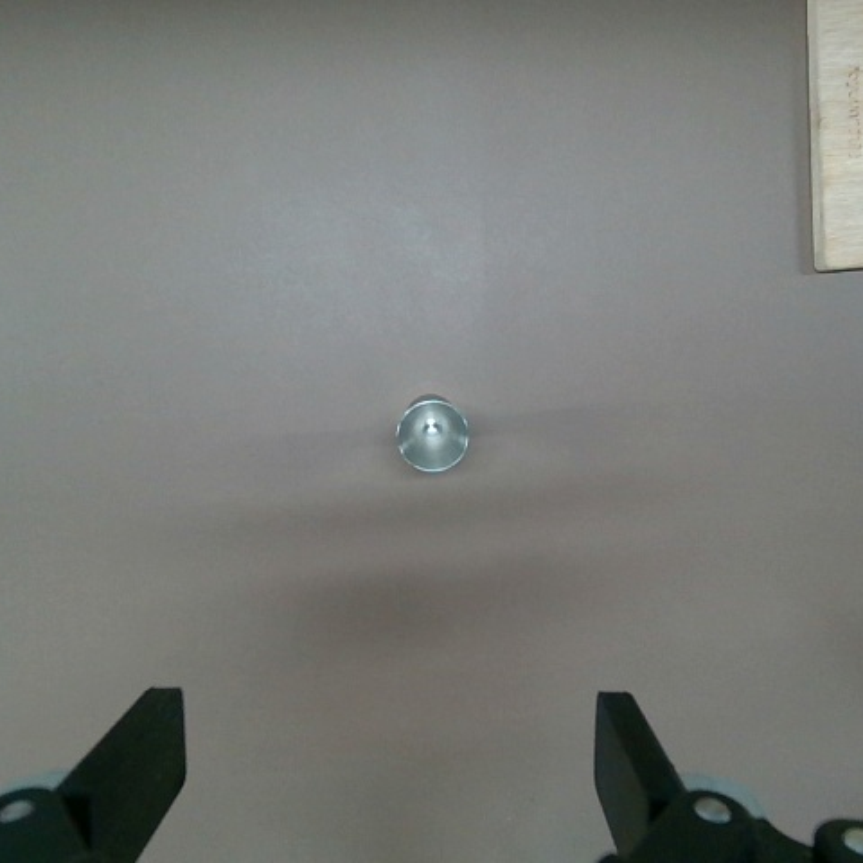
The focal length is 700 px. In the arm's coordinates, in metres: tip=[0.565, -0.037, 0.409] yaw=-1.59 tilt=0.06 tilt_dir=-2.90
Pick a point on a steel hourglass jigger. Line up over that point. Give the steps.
Steel hourglass jigger: pixel (432, 435)
Spot straight below the gripper: (417, 443)
Gap right in the picture ≈ 0.012 m
Gap up in the picture ≈ 0.006 m
Picture right, in the arm's axes = (cos(yaw), sin(yaw)) = (cos(-1.59), sin(-1.59)) = (-0.019, -1.000)
Picture up, in the arm's axes = (-sin(yaw), cos(yaw)) = (1.000, -0.019)
Move = gap right × picture right + gap up × picture up = 0.012 × (-0.019, -1.000) + 0.006 × (1.000, -0.019) = (0.006, -0.012) m
Goal = tip + move = (0.565, -0.037) + (0.006, -0.012) = (0.571, -0.049) m
Distance to move = √(0.006² + (-0.012)²) = 0.013 m
Lined up before moving (within 0.02 m)? 0.013 < 0.02, so yes
